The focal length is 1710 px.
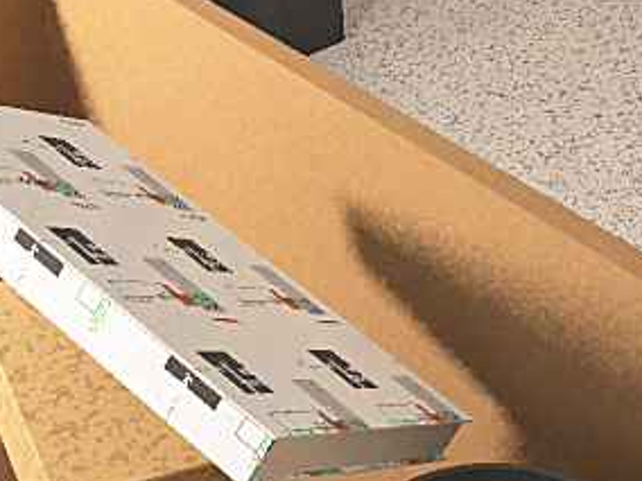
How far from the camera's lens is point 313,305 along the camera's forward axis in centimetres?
63.6

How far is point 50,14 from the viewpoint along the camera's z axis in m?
0.917

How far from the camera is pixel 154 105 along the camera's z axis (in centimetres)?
84.2

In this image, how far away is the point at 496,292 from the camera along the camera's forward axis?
0.640 m

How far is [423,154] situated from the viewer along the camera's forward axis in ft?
2.130

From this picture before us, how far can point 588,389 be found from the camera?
61.1 cm
